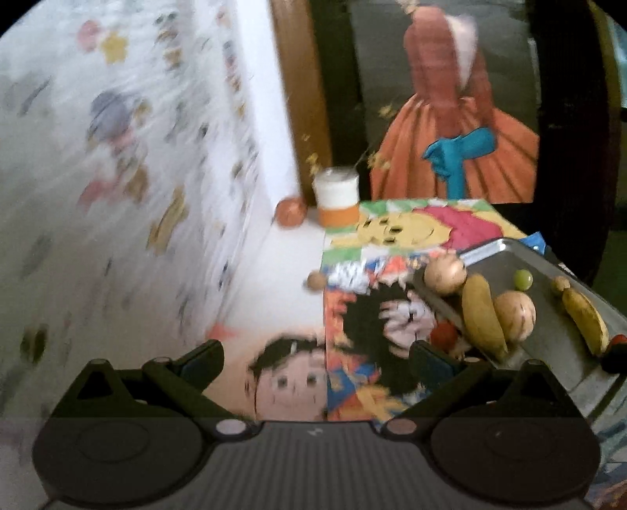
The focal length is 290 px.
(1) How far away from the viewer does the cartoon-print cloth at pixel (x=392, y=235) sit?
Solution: Looks like 50.0 cm.
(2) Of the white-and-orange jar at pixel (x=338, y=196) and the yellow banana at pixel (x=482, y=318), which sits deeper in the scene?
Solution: The white-and-orange jar sits farther back.
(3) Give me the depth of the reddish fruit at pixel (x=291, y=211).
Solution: I'd say 56.0 cm.
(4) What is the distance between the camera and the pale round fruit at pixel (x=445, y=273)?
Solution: Somewhere near 30.8 cm.
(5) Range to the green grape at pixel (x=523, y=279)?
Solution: The depth is 29.8 cm.
